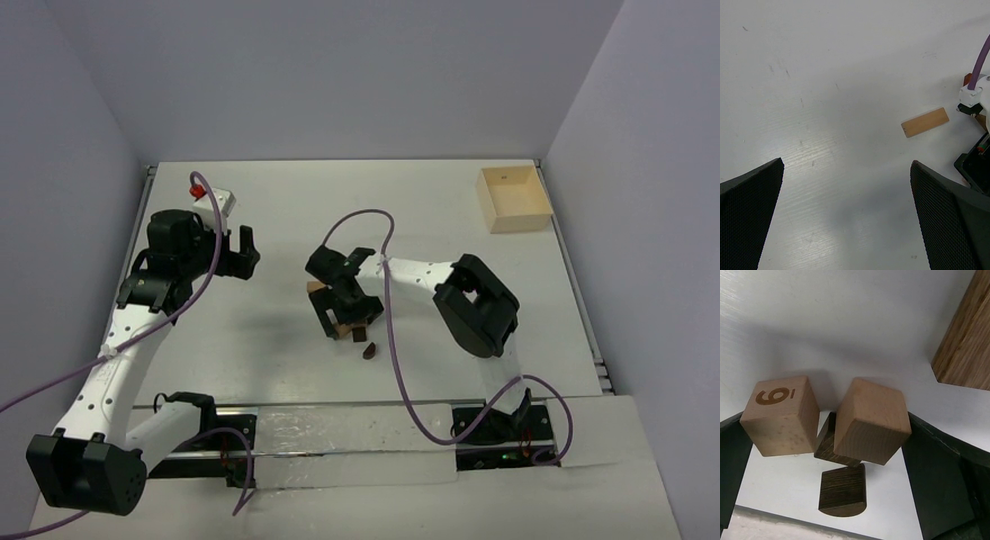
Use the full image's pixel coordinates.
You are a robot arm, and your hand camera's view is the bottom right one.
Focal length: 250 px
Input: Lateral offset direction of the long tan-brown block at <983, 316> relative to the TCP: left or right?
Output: right
